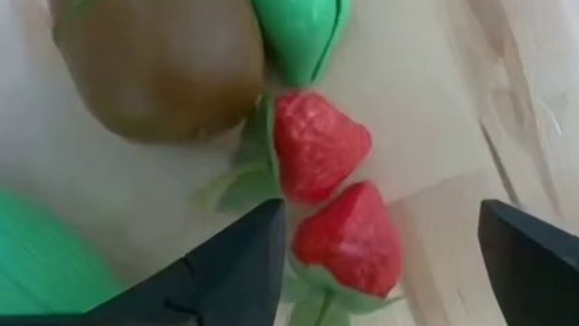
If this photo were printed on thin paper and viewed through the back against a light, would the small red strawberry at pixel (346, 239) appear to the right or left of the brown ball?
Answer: Left
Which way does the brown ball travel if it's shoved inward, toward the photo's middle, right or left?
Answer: Right
